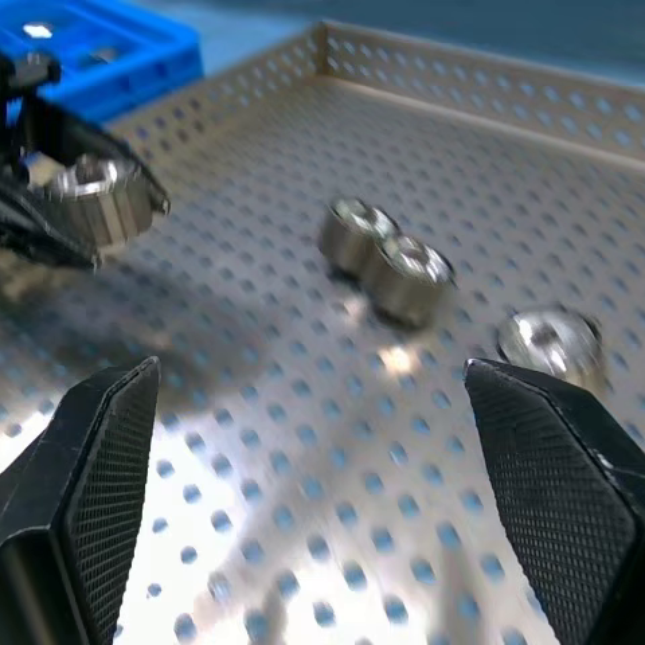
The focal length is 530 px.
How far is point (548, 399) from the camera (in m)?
0.078
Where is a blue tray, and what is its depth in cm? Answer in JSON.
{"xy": [101, 81], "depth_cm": 35.2}
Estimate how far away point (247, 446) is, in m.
0.206
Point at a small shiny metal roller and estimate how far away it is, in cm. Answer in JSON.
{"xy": [355, 225], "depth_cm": 26.1}
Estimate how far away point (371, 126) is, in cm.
37.6
